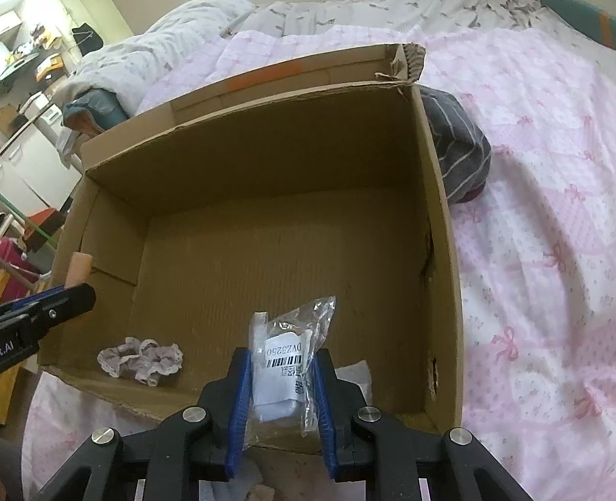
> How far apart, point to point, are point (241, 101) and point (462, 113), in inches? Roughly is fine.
10in
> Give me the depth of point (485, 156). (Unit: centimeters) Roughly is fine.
22cm
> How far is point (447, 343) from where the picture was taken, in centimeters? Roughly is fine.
11cm
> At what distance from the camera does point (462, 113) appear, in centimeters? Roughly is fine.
23cm
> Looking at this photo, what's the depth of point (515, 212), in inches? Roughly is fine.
9in
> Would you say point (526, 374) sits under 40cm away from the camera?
Yes
